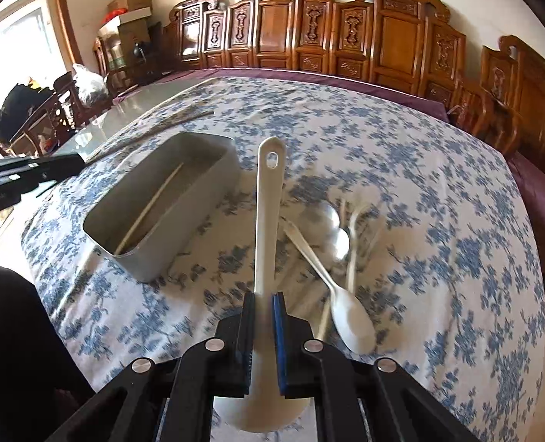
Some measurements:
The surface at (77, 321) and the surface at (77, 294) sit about 3.9 centimeters from each other.
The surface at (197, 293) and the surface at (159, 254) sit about 5.5 centimeters from each other.
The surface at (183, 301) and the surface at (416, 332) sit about 23.1 centimeters from each other.
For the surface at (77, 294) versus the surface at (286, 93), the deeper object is the surface at (286, 93).
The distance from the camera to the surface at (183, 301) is 21.2 centimeters.
